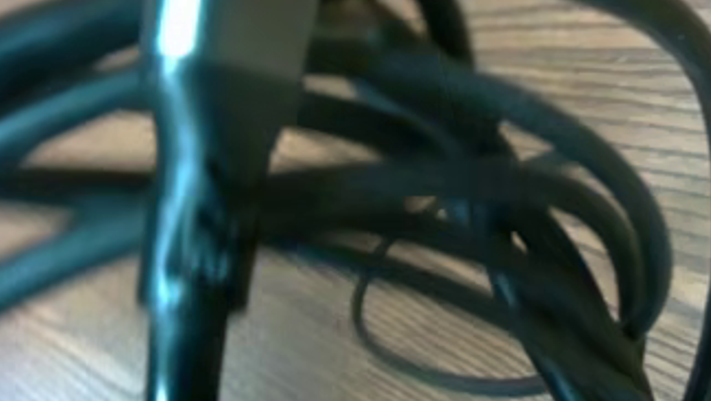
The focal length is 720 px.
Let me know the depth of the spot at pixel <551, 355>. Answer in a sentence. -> The estimated depth of the spot at pixel <551, 355> from the camera is 8.9 centimetres.
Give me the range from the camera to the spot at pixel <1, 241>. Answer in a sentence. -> In camera coordinates, the spot at pixel <1, 241> has a depth of 53.0 centimetres.
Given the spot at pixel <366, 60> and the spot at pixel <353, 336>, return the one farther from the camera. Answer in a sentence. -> Comparing the spot at pixel <366, 60> with the spot at pixel <353, 336>, the object at greater depth is the spot at pixel <353, 336>.
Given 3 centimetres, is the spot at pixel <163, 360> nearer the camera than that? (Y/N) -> N.
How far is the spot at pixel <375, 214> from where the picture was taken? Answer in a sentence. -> In camera coordinates, the spot at pixel <375, 214> has a depth of 7.7 centimetres.
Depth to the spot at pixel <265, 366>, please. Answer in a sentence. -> Along the camera's viewing axis, the spot at pixel <265, 366> is 35.2 centimetres out.
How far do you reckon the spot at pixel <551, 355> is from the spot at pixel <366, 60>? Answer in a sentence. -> The 3D distance between the spot at pixel <551, 355> and the spot at pixel <366, 60> comes to 4.4 centimetres.
